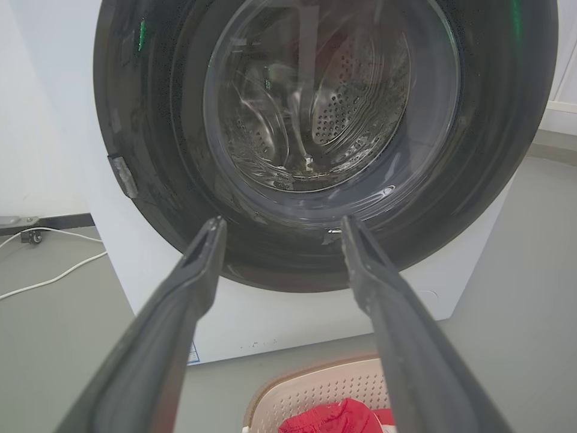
Estimate the camera's range to pixel (564, 222). Round it. Spell it out.
ninety-four centimetres
Report the depth value at pixel (56, 73). Round it. Spell it out.
twenty-seven centimetres
Tell me the distance from the viewpoint to pixel (300, 412). Round it. Spell it out.
forty-six centimetres
Is the camera closer to pixel (332, 56) than to pixel (509, 269)? Answer yes or no.
yes
Judging from the image, how far is pixel (300, 412) from pixel (332, 56)? Round it. Spell it out.
fifty-one centimetres
So how far is pixel (509, 269) from pixel (564, 222)? Round it. Spell it out.
thirty-seven centimetres
Does pixel (143, 159) fall at a range of less than 20 centimetres from the camera? Answer yes or no.
no
What's the range from the camera to pixel (216, 358)? Round it. Spell it out.
fifty-eight centimetres
